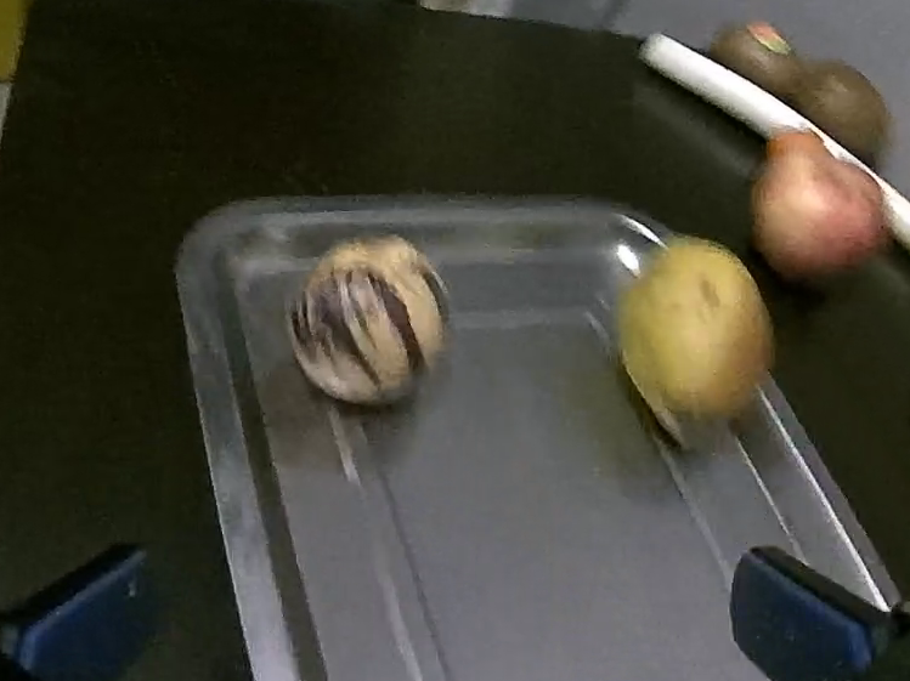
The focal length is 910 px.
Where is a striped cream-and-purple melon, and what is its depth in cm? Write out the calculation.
Pixel: (366, 318)
Opposite edges: (320, 393), (416, 248)
Span in the image = √((416 - 320)² + (393 - 248)²) = 174 px
Actual span ≈ 5.4 cm
Distance from the camera = focal length · actual span / span in the image = 910 · 5.4 / 174 = 28.2 cm
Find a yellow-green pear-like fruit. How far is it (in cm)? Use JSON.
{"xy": [694, 330], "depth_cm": 29.0}
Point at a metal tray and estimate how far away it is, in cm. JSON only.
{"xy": [533, 589], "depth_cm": 26.3}
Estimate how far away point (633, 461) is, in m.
0.306
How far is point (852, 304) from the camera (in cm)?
41.0
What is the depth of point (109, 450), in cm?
25.9
